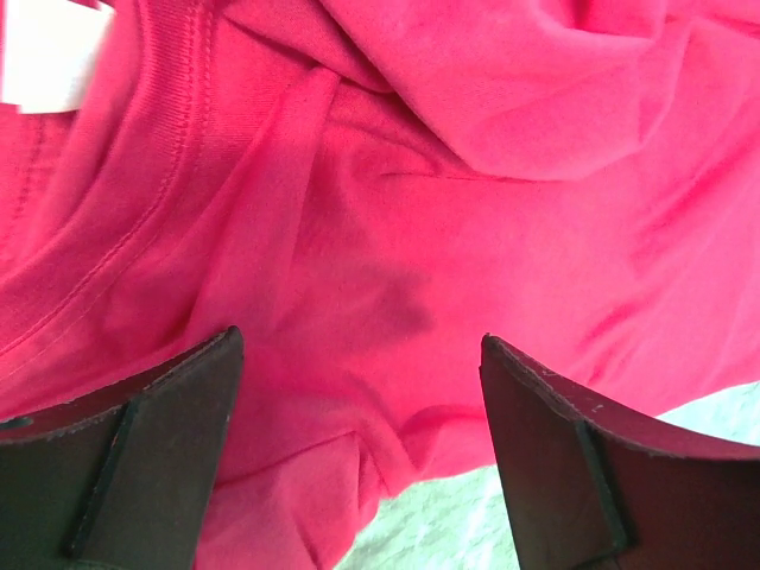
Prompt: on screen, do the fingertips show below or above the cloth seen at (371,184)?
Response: below

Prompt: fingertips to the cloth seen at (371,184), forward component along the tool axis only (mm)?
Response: about 56 millimetres

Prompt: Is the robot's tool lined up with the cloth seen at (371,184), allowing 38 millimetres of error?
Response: yes

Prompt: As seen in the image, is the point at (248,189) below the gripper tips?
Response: no

